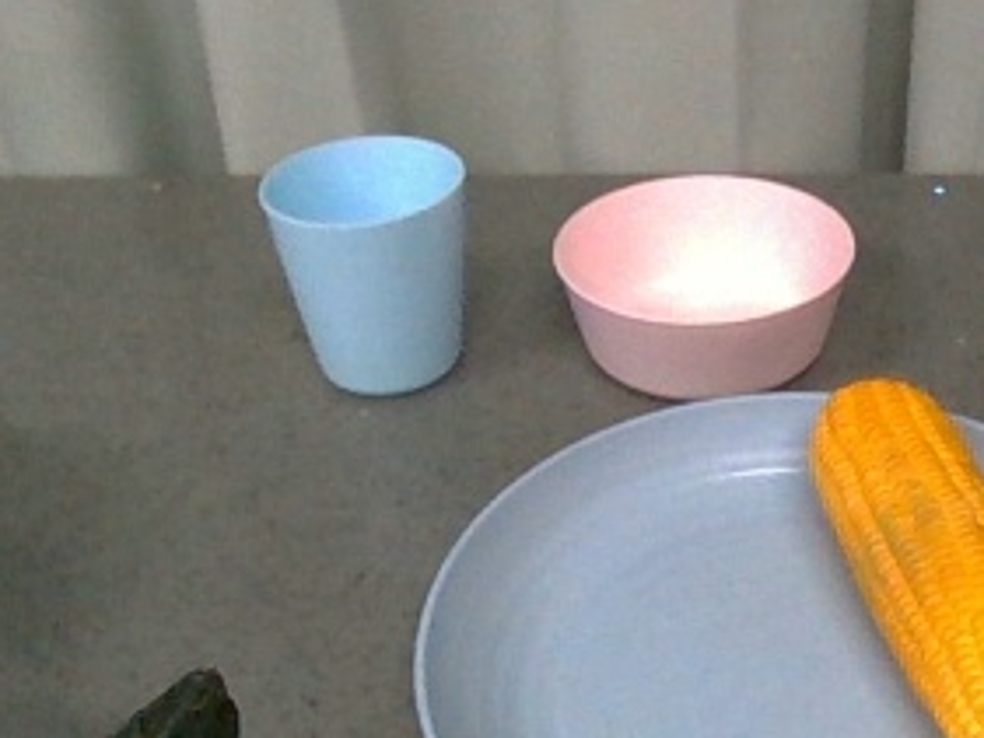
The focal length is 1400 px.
### To widen the gap between the corn at pixel (x=961, y=603) and the light blue cup at pixel (x=400, y=337) by moving only the light blue cup at pixel (x=400, y=337), should it be shoved left or right in the image?
Left

### The pink bowl at pixel (x=705, y=278) should sit in the middle of the final image. Adding canvas is not allowed, only trimming: which side, left or right?
Left

### Dragging the mouse pointer from the light blue cup at pixel (x=400, y=337) to the corn at pixel (x=961, y=603) in this image, which way would it move, left or right?
Right

### Treating the image as a 2D array with row 0 at the bottom, is the light blue cup at pixel (x=400, y=337) in a higher-numbered row than the corn at pixel (x=961, y=603)?
Yes

### To reach the pink bowl at pixel (x=705, y=278) from the image centre, should the gripper move towards or away from the image's right edge?
Towards

